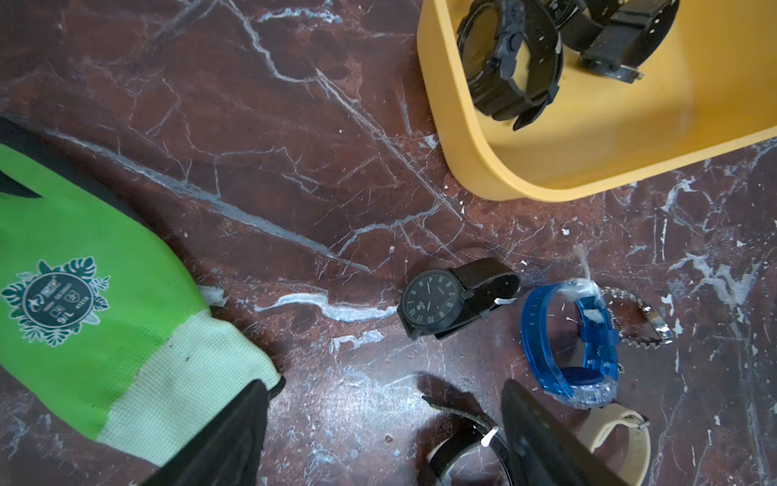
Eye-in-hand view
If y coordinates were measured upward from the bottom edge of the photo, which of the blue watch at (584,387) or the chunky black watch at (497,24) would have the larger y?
the chunky black watch
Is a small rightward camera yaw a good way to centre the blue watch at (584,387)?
yes
